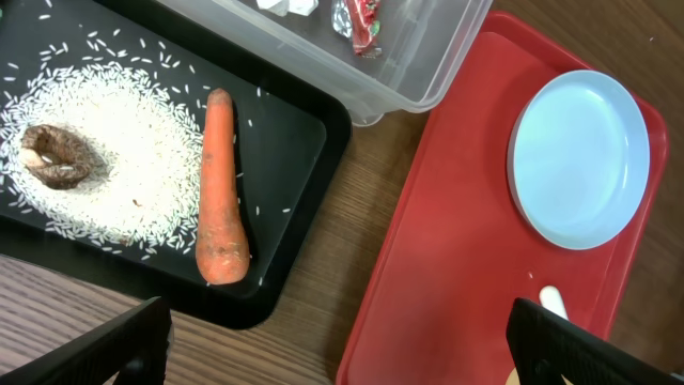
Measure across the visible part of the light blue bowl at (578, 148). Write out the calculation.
True size ≈ 18.6 cm
Opposite edges: (578, 71), (578, 249)
Size in the image = 249 - 71 = 178 px
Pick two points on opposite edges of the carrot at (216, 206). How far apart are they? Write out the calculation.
True size ≈ 12.7 cm
Opposite edges: (206, 113), (225, 283)
Size in the image = sqrt((225 - 206)^2 + (283 - 113)^2) = 171 px
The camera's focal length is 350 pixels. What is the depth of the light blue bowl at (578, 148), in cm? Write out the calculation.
Distance from the camera = focal length * true size / size in the image = 350 * 18.6 / 178 = 36.6 cm
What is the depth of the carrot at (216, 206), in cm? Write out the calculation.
Distance from the camera = focal length * true size / size in the image = 350 * 12.7 / 171 = 26.0 cm
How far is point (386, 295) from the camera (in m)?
0.324
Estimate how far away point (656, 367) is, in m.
0.435
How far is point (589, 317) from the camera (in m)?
0.396
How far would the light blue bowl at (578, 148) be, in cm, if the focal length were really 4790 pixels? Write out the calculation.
Distance from the camera = focal length * true size / size in the image = 4790 * 18.6 / 178 = 500.5 cm
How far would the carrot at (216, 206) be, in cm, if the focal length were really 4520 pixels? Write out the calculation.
Distance from the camera = focal length * true size / size in the image = 4520 * 12.7 / 171 = 335.7 cm
